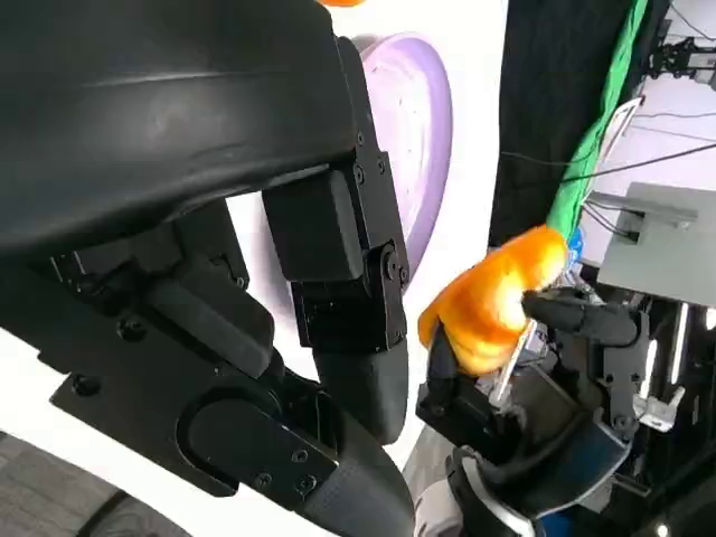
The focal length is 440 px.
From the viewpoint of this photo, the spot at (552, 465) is 0.223 m away.
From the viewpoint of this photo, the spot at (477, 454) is 0.259 m away.
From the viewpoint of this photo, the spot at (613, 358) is 0.220 m away.
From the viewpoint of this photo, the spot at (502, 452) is 0.253 m away.
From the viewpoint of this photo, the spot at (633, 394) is 0.219 m away.
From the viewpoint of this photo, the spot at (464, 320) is 0.243 m away.
